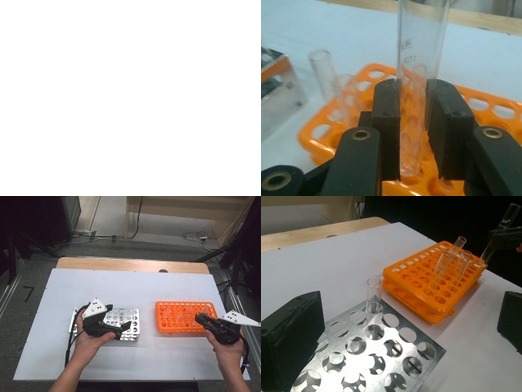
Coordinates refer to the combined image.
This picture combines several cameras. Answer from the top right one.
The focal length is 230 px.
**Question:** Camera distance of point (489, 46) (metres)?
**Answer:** 0.354 metres

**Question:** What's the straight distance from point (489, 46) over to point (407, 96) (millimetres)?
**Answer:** 314 millimetres

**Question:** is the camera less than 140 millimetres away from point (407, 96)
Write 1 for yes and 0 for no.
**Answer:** 1

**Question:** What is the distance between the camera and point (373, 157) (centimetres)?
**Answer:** 6.4 centimetres

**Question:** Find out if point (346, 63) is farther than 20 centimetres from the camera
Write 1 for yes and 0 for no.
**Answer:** 1

